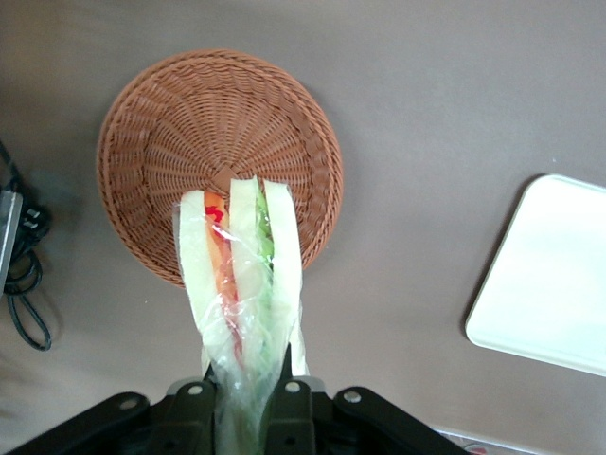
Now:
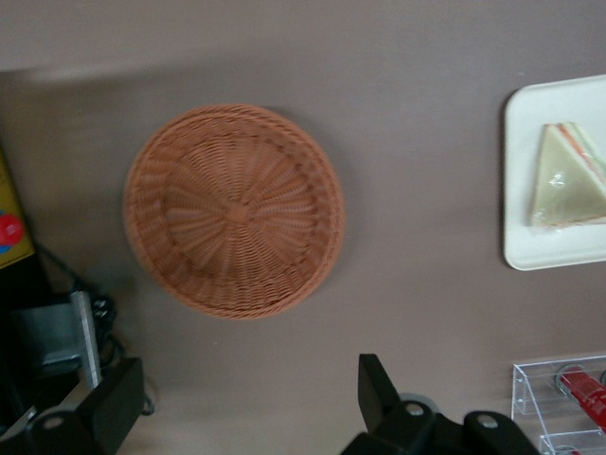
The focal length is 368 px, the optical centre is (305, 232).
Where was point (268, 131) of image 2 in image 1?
[292, 108]
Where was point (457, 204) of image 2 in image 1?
[443, 258]
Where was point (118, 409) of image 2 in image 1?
on the gripper
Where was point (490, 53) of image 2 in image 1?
[535, 128]
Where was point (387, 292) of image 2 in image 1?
[341, 316]
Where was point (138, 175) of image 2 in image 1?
[134, 94]
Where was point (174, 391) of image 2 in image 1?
[80, 335]
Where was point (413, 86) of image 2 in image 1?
[451, 127]
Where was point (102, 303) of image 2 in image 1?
[36, 215]
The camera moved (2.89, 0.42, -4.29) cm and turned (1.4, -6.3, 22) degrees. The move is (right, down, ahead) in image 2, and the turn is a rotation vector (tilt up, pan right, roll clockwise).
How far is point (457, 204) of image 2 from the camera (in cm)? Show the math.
Match in image 1: (443, 258)
Lens distortion: small
Without the rotation = (443, 258) rotated by (-1.4, 6.3, -22) degrees = (492, 204)
Disparity in x = 492 − 457 = 35 px
Pixels from centre = 492 − 305 = 187 px
Depth = (focal length × move right − pixels from centre × move ahead) ÷ disparity = (368 × 2.89 − 187 × (-4.29)) ÷ 35 = (1063.52 − (-802.23)) ÷ 35 = 1865.75 ÷ 35 = 53.3 cm
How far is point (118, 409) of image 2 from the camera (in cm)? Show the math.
Match in image 1: it moves with the camera, so can't triangulate
Depth ≈ 12.1 cm
